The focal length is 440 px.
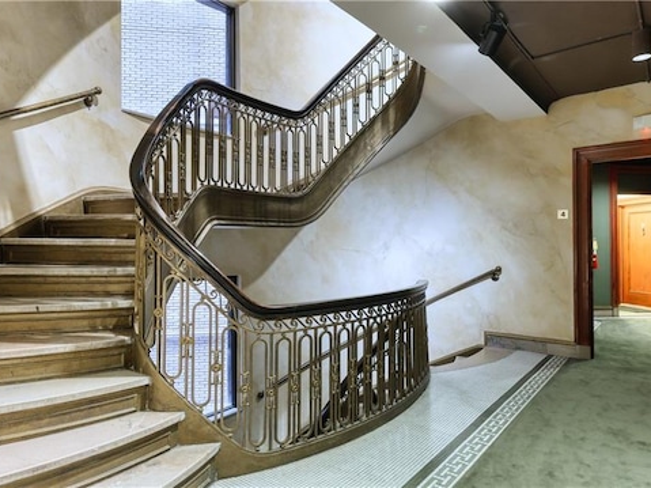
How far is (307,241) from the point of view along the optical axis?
566 cm

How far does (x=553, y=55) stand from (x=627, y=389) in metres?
2.65

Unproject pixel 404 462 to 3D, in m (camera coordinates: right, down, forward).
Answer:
(0.41, 1.15, 2.33)

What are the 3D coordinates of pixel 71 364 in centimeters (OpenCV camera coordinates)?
(-117, 56, 197)

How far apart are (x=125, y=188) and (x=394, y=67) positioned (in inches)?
120

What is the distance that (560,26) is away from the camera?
3.00 m

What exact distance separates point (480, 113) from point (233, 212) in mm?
3059

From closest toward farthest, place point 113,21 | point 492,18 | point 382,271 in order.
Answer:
1. point 492,18
2. point 113,21
3. point 382,271

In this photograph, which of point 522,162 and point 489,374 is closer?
point 489,374

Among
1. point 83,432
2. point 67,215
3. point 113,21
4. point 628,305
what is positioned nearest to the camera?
point 83,432

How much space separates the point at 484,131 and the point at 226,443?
423 cm

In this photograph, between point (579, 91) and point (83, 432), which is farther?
point (579, 91)

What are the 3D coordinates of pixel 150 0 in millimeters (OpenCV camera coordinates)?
(-1846, -2558, 4549)

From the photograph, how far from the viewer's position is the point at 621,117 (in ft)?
14.0

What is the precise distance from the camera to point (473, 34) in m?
2.95

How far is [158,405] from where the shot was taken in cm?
201

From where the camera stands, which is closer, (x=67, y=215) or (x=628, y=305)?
(x=67, y=215)

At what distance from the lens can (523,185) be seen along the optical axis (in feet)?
15.5

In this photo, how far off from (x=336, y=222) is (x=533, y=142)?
7.92 ft

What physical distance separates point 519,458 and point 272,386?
138 cm

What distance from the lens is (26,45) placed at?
3.24 metres

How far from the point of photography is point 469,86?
149 inches

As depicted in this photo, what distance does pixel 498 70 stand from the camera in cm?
344
